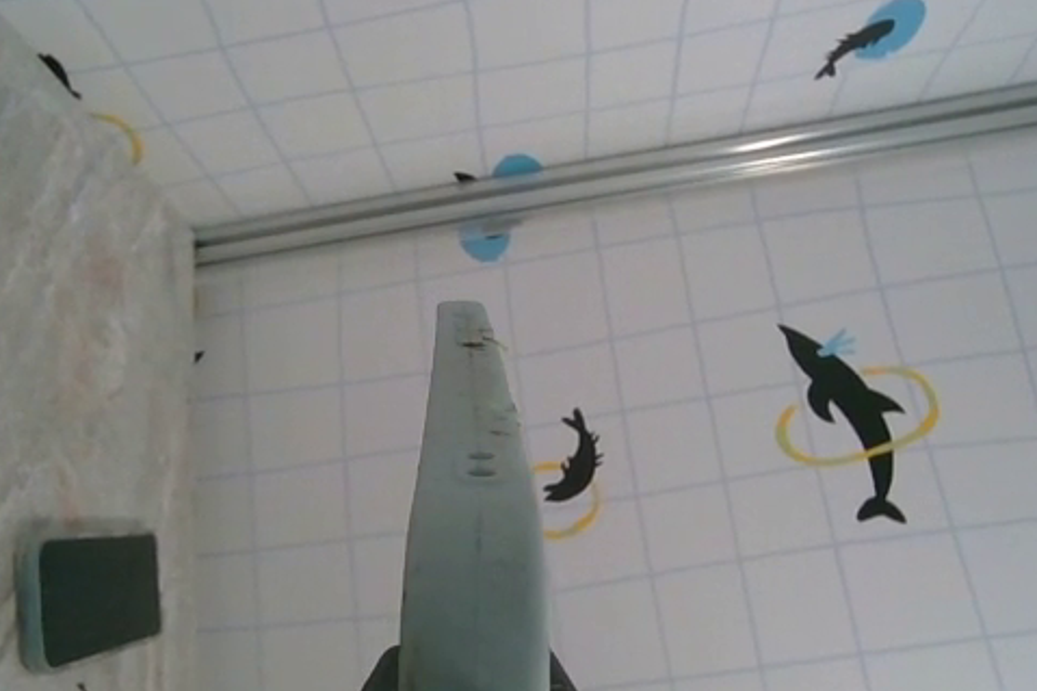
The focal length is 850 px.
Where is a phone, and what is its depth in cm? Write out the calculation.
Location: (89, 588)
Edge pixels: (84, 536), (92, 654)
Span in the image = √((92 − 84)² + (654 − 536)²) = 118 px
True span ≈ 7.0 cm
Depth = focal length × true span / span in the image = 850 × 7.0 / 118 = 50.4 cm
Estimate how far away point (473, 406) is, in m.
0.098
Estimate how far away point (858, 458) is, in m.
0.710
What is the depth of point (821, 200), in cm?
77.8
